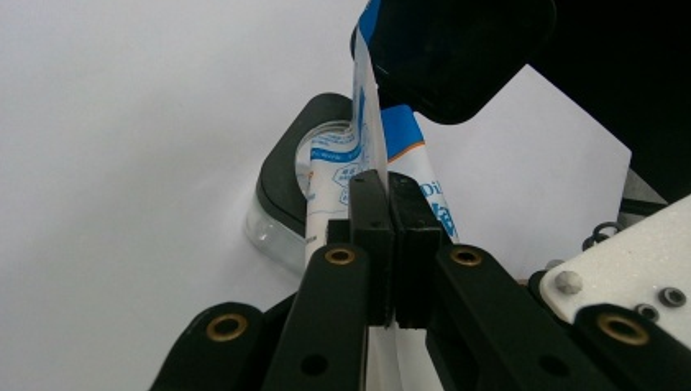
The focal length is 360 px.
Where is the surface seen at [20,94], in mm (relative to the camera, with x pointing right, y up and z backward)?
(-194, 60, -209)

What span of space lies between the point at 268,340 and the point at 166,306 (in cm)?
15.9

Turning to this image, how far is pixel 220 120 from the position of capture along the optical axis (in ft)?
0.810

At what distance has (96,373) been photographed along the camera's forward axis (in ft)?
0.562

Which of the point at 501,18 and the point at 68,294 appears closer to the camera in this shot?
the point at 501,18

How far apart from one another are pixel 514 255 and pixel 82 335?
29.5cm

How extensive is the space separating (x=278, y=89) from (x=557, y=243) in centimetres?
27.2

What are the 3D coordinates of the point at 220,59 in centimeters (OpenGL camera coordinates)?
(-9.4, 10.2, -26.6)

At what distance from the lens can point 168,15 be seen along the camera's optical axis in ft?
0.870

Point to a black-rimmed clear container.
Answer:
(284, 196)

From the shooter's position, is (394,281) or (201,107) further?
(201,107)

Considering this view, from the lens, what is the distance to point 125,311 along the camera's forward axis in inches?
7.30

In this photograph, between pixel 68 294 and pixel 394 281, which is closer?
pixel 394 281

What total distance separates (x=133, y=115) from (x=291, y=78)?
116mm

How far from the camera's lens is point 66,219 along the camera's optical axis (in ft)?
0.631

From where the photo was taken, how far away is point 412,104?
0.188 m

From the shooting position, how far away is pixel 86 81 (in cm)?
22.5

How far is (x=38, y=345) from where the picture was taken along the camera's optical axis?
0.168 meters
